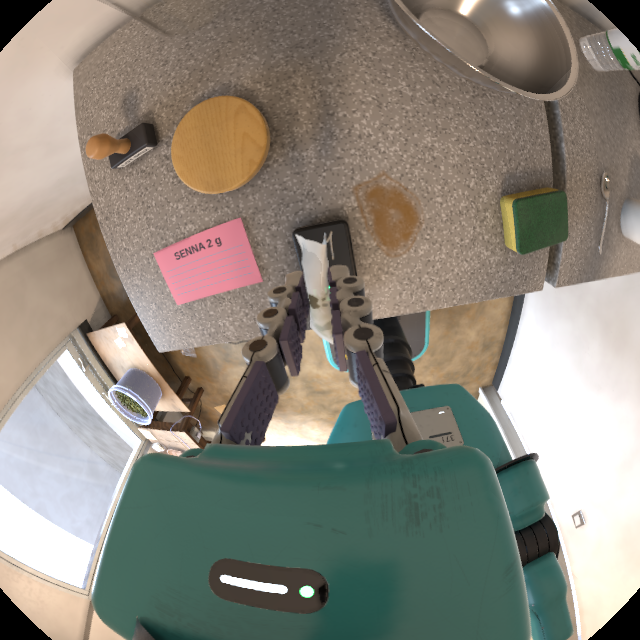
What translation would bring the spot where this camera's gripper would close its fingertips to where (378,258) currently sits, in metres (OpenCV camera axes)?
(0.064, -0.052, 0.110)

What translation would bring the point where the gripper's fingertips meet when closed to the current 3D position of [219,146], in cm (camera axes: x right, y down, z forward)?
(-9.0, -14.4, 2.9)

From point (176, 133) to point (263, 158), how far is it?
9.6 cm

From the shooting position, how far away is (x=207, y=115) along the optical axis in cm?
16.0

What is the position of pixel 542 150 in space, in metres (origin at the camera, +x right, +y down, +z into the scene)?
(0.269, -0.205, 0.167)

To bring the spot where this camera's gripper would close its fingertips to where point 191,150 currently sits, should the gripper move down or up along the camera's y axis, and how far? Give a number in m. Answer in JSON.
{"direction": "up", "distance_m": 0.146}

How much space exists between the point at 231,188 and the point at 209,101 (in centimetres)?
9.4

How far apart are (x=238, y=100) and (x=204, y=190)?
93 mm

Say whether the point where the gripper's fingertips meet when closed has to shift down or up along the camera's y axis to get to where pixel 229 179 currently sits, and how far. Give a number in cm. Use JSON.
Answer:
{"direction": "up", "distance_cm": 11.5}

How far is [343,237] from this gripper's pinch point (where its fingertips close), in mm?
108

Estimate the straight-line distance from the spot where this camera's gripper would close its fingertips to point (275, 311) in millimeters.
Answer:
39

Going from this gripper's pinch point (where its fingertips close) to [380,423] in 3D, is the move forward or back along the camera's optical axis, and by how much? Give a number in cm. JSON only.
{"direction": "back", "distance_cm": 8.6}

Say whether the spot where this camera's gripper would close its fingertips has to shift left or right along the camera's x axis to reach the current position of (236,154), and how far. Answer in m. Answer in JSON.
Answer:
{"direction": "left", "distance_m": 0.074}

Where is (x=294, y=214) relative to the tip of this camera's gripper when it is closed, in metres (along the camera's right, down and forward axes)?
(-0.025, -0.093, 0.088)

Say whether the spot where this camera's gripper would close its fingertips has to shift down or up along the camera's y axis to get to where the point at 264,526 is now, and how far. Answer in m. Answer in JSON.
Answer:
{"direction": "down", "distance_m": 0.047}

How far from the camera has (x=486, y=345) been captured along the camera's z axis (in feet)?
4.452

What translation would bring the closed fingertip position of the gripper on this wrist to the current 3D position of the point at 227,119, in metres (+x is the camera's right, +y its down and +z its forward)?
(-0.082, -0.166, 0.015)

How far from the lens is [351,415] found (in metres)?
0.529

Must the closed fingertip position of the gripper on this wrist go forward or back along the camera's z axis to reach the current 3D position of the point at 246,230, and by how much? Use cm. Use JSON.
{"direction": "forward", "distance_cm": 9.7}

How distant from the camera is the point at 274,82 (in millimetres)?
162
